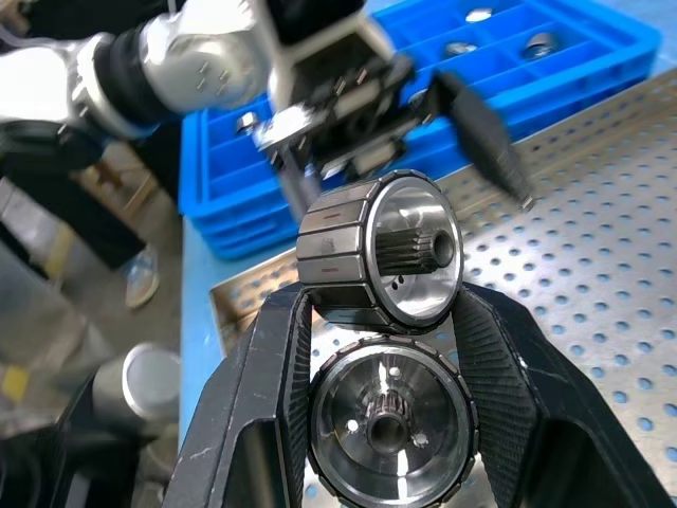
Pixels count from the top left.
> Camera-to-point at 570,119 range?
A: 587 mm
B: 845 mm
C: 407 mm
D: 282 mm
D
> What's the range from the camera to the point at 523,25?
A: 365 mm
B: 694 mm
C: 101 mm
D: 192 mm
A
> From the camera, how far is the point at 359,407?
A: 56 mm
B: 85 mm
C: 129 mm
B
